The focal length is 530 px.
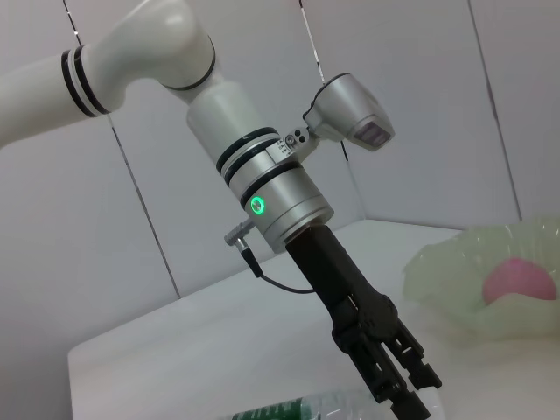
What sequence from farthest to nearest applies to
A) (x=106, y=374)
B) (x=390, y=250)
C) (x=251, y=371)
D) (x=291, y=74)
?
(x=291, y=74)
(x=390, y=250)
(x=106, y=374)
(x=251, y=371)

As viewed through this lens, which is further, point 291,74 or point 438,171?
point 291,74

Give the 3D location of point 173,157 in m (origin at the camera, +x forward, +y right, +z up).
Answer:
(0.942, -0.199, 0.096)

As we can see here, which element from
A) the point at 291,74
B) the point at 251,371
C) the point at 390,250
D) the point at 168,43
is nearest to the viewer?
the point at 168,43

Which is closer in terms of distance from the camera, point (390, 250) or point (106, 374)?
point (106, 374)

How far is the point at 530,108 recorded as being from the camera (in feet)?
2.102

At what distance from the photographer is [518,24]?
2.012ft

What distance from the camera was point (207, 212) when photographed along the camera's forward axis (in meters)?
0.975

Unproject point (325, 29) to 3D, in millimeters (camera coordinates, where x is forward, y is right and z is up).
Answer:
(965, 72, 330)

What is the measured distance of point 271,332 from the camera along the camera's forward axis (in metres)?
0.675

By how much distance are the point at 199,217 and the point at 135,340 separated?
25.6 centimetres

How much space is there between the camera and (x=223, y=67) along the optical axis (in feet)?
3.139

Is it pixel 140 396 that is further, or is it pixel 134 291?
pixel 134 291

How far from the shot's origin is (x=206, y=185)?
0.969 metres

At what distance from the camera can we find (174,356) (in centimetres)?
70.0

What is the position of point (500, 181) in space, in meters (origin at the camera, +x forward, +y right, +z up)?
(0.730, 0.293, 0.041)

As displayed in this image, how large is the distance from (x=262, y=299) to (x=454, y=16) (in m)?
0.478

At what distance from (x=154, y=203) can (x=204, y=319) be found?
24.9 cm

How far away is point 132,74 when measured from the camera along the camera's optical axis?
0.411 metres

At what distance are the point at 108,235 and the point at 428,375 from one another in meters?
0.662

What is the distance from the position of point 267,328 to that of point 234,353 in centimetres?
6.0

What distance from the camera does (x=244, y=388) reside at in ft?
1.831

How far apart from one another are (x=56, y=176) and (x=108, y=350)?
0.973 feet
